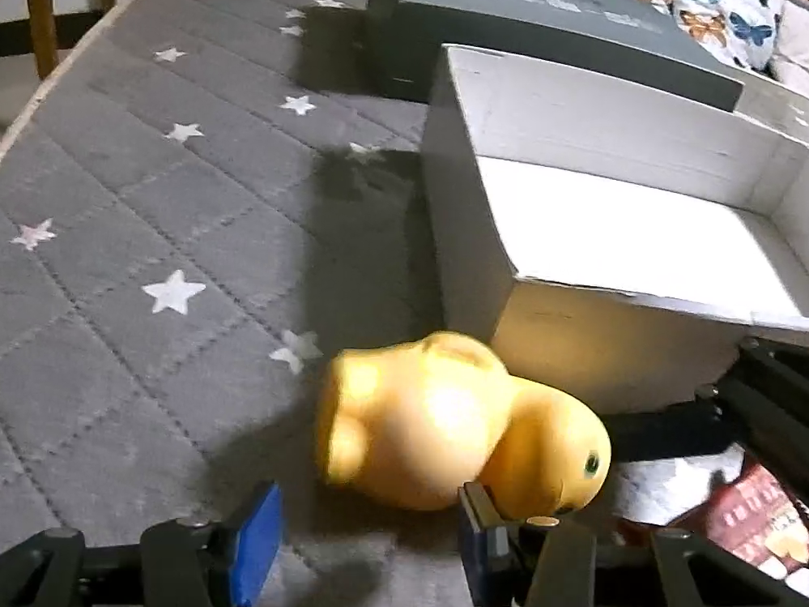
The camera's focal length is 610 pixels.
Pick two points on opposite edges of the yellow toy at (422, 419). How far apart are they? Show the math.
True size: about 8.8 cm
Opposite edges: (319, 409), (607, 438)
Size in pixels = sqrt((607 - 319)^2 + (438 - 409)^2) = 289 px
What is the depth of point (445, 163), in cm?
26.7
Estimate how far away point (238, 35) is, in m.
0.435
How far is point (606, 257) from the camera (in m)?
0.302
